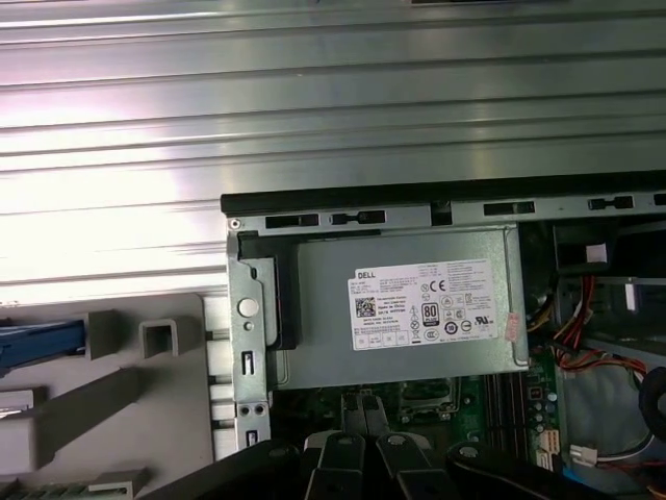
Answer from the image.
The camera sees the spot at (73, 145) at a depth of 37.6 centimetres.
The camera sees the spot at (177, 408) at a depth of 36.3 centimetres.
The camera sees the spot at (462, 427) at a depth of 35.4 centimetres.
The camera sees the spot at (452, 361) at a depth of 21.7 centimetres.
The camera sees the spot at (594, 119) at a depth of 39.2 centimetres.
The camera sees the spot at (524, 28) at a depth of 39.4 centimetres.
